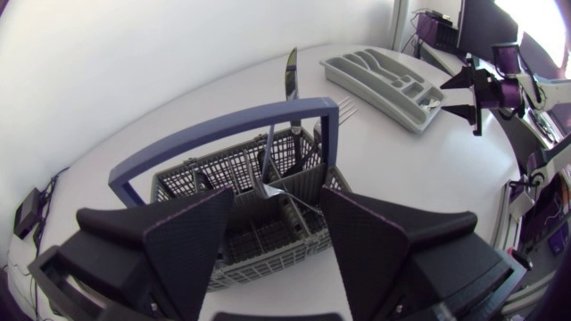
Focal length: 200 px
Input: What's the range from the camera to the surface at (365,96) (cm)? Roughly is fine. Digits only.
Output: 50
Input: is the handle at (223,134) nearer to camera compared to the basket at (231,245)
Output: Yes
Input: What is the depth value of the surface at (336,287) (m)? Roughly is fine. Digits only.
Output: 0.23
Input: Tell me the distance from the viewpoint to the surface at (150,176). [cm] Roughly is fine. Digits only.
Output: 38
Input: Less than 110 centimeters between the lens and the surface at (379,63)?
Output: Yes
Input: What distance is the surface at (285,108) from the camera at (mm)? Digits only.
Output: 151
